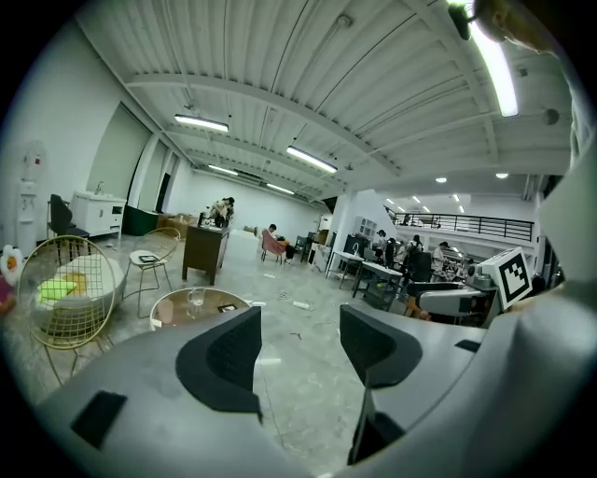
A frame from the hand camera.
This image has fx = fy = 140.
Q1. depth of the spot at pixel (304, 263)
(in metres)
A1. 4.667

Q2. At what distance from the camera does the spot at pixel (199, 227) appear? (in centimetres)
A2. 157.9

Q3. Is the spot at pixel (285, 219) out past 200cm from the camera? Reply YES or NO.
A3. YES

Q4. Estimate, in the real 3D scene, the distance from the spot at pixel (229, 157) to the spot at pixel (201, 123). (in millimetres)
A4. 2416

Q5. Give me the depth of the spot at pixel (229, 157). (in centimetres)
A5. 404.9

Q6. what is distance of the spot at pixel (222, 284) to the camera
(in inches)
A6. 71.7

